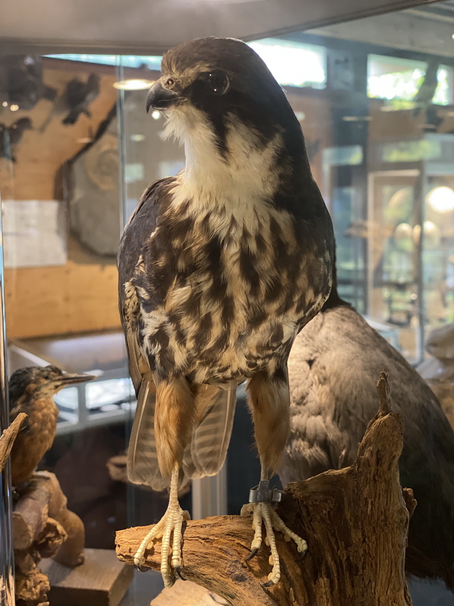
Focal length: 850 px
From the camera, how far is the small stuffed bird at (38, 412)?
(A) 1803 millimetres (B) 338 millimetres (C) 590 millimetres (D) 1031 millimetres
(C) 590 millimetres
